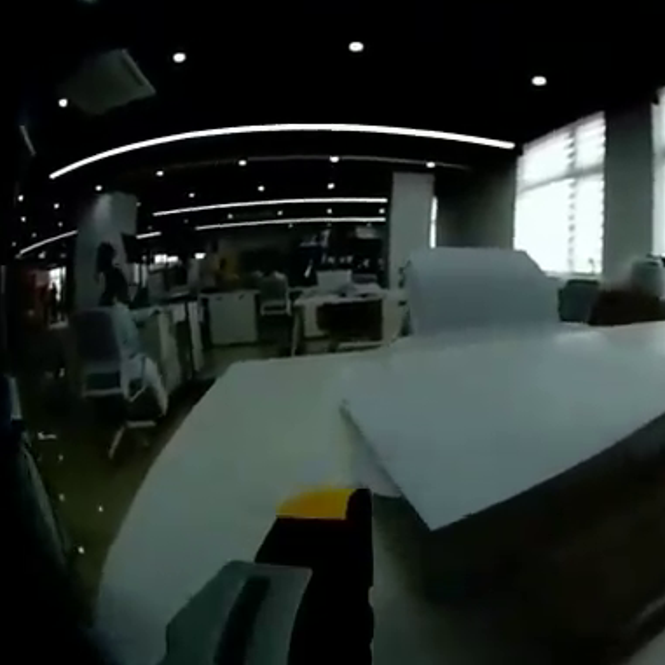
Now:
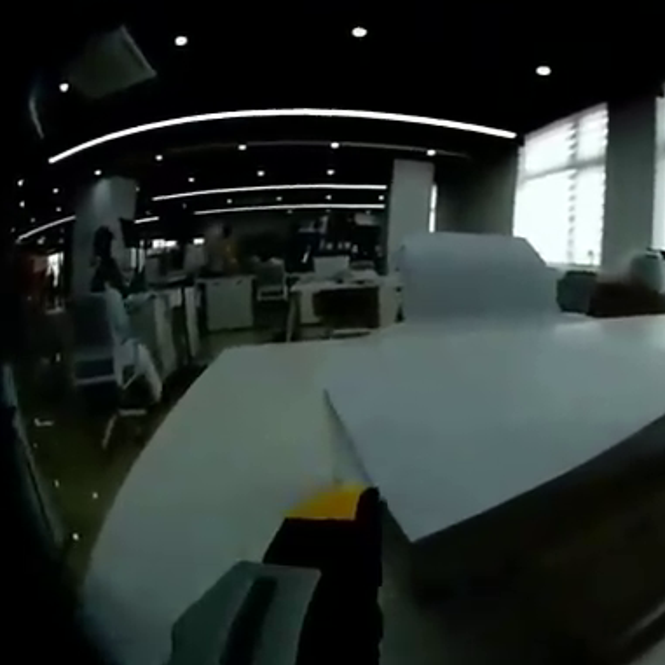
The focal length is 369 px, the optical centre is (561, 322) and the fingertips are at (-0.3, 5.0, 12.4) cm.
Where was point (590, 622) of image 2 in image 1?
[592, 616]
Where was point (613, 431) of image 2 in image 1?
[610, 433]
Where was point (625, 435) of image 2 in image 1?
[622, 436]
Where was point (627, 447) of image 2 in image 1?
[624, 448]
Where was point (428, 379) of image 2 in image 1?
[439, 389]
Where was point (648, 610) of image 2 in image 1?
[644, 605]
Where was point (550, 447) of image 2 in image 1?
[548, 449]
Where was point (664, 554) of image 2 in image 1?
[660, 550]
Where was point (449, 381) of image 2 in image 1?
[459, 390]
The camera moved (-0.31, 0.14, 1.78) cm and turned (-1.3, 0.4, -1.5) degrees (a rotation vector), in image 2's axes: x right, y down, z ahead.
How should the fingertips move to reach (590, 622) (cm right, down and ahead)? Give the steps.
Match in image 1: (592, 616)
Lens distortion: too large to triangulate
Depth by eye ≈ 18.0 cm
Right of the camera ≈ 1.9 cm
Down from the camera ≈ 19.4 cm
Offset = (right, down, depth) − fingertips = (1.9, 19.4, 18.0) − (-0.3, 5.0, 12.4) = (2.2, 14.4, 5.6) cm
Between the fingers? no
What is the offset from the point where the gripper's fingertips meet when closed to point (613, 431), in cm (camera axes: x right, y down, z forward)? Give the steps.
Match in image 1: (610, 433)
Lens distortion: small
With the camera's turn undone = (610, 433) rotated by (1.3, -0.4, 1.5) degrees = (604, 425)
Parallax in x = 604 − 613 = -9 px, too small to triangulate
Depth by eye ≈ 18.4 cm
Right of the camera ≈ 2.7 cm
Down from the camera ≈ 5.6 cm
Offset = (right, down, depth) − fingertips = (2.7, 5.6, 18.4) − (-0.3, 5.0, 12.4) = (3.0, 0.6, 6.0) cm
Between the fingers? no
